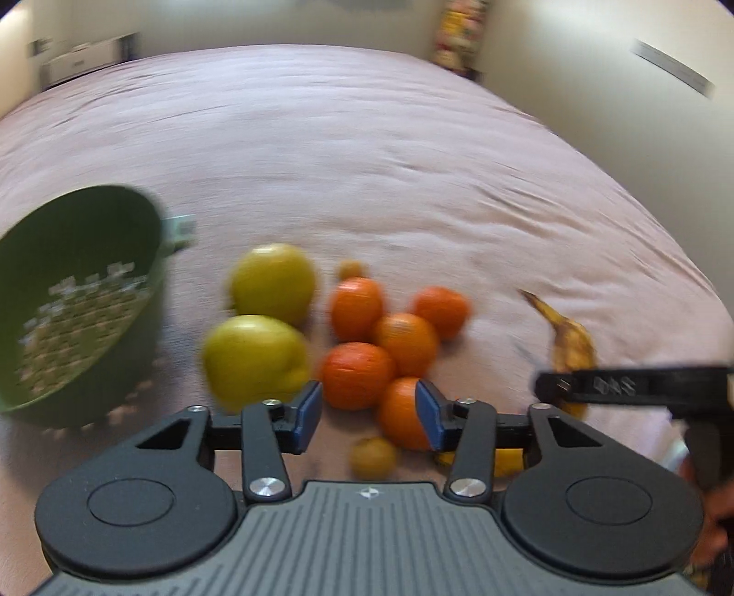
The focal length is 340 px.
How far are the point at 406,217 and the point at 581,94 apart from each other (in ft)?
5.864

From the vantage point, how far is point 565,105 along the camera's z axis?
143.1 cm

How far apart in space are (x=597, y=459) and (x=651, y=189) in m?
1.769

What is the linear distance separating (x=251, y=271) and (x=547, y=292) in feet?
0.941

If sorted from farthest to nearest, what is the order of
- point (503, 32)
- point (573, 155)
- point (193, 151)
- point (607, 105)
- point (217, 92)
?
point (503, 32), point (607, 105), point (573, 155), point (217, 92), point (193, 151)

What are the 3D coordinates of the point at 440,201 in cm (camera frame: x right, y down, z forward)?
(8.6, -12.8, 39.6)

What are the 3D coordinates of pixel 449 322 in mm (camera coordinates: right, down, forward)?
(60, 12, 251)

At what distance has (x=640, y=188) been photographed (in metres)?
1.186

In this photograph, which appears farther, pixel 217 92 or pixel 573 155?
pixel 573 155

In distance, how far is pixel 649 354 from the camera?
0.301 metres

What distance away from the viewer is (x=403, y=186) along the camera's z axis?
0.404 m

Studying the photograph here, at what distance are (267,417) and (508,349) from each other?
0.755ft

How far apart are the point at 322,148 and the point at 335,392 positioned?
0.371m

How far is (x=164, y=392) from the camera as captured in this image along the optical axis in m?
0.198

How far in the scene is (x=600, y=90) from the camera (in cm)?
119.4

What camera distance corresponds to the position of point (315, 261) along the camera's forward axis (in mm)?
298

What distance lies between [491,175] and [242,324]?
0.451 meters

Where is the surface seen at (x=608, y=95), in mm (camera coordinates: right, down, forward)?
(1212, -1068, 1164)

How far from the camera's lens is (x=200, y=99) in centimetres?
56.1

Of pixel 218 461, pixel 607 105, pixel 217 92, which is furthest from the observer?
pixel 607 105

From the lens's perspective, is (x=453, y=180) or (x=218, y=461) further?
(x=453, y=180)

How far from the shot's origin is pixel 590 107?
4.247ft

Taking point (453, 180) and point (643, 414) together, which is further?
point (453, 180)
